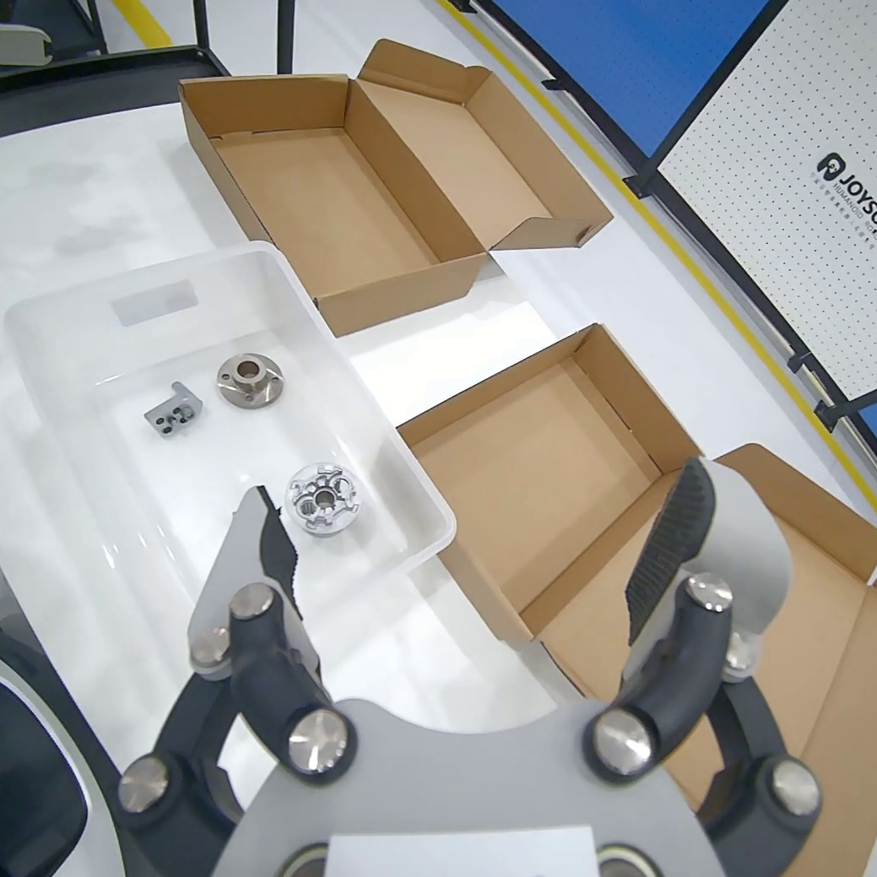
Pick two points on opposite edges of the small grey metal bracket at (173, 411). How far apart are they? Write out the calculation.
Actual span ≈ 4.1 cm
Opposite edges: (157, 430), (191, 392)
Span in pixels = √((191 - 157)² + (430 - 392)²) = 51 px
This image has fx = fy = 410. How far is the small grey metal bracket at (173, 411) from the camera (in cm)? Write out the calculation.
Depth = focal length · actual span / span in pixels = 410 · 4.1 / 51 = 33.0 cm
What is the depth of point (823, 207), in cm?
143.8
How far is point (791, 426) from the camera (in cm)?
172.2
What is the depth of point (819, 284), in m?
1.550
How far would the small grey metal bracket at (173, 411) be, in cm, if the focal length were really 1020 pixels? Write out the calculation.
Depth = focal length · actual span / span in pixels = 1020 · 4.1 / 51 = 82.0 cm
